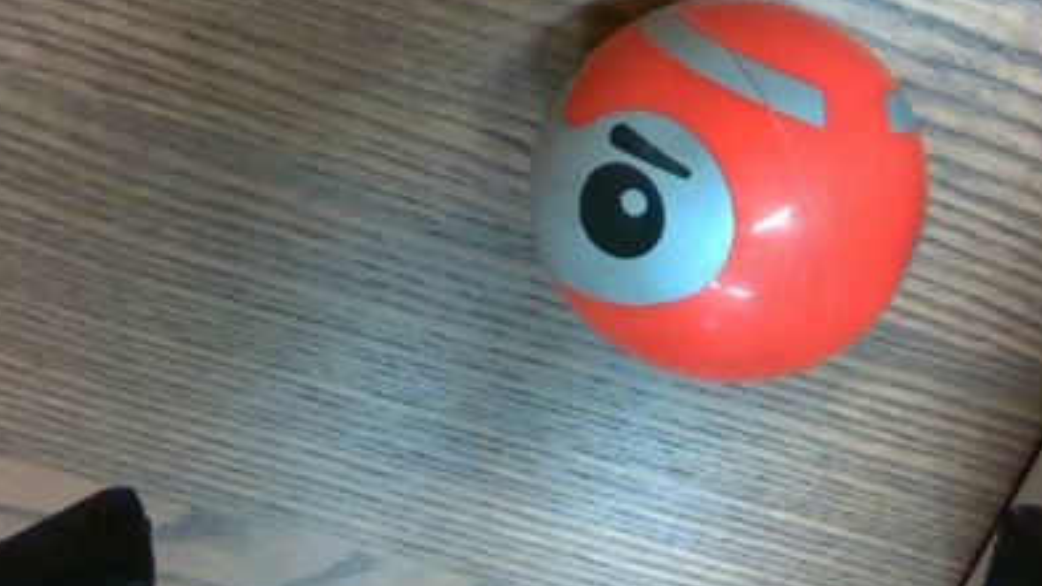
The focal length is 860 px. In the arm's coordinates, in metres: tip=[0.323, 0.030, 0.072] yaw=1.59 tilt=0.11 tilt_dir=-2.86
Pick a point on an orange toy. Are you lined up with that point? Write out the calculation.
Orange toy: at (727, 163)
Where the gripper would land: (583, 260)
Gap right in the image ≈ 0.018 m
Gap up in the image ≈ 0.036 m
Image right, in the arm's axes = (cos(yaw), sin(yaw)) = (cos(1.59), sin(1.59)) = (-0.019, 1.000)
Image up, in the arm's axes = (-sin(yaw), cos(yaw)) = (-1.000, -0.019)
Move = gap right * image right + gap up * image up = 0.018 * (-0.019, 1.000) + 0.036 * (-1.000, -0.019) = (-0.036, 0.017) m
New position = tip + move = (0.323, 0.030) + (-0.036, 0.017) = (0.287, 0.047) m
Distance to move = sqrt((-0.036)^2 + 0.017^2) = 0.040 m
Lined up (within 0.02 m)? 0.040 >= 0.02, so no
